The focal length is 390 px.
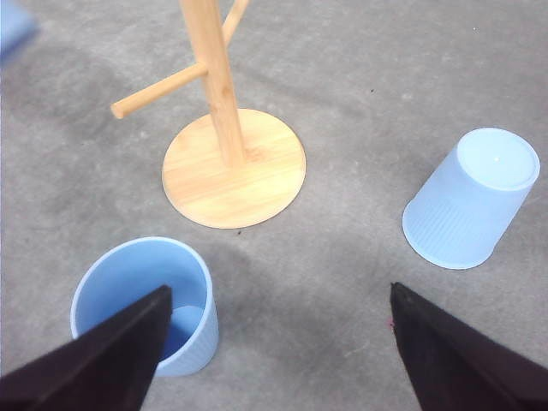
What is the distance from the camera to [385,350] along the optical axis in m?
0.31

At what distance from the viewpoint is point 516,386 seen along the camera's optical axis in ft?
0.23

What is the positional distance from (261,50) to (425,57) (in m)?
0.21

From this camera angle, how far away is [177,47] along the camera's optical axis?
20.44 inches

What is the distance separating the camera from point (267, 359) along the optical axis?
0.31m

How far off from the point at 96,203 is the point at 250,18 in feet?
1.10

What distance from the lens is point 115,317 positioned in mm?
100

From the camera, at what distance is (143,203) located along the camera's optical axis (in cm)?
39.4

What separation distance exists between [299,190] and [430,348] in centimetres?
29.9

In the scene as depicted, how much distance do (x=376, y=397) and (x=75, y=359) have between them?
0.27m

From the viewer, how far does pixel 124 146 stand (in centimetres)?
43.3

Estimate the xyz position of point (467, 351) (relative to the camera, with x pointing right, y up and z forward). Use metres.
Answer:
(0.040, -0.032, 0.084)

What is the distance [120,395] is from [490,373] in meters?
0.08

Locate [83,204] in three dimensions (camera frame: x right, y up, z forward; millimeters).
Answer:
(-201, 0, 396)

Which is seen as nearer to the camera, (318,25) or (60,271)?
(60,271)

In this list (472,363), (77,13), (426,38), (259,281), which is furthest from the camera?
(77,13)

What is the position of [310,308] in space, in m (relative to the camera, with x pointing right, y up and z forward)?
(0.025, -0.089, 0.332)

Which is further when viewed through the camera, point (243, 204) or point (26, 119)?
point (26, 119)

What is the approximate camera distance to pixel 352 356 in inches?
12.27

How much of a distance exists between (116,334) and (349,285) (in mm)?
273

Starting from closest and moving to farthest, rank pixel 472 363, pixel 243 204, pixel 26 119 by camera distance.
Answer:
pixel 472 363
pixel 243 204
pixel 26 119

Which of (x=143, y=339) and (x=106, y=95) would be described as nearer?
(x=143, y=339)

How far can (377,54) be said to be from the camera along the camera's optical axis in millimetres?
498
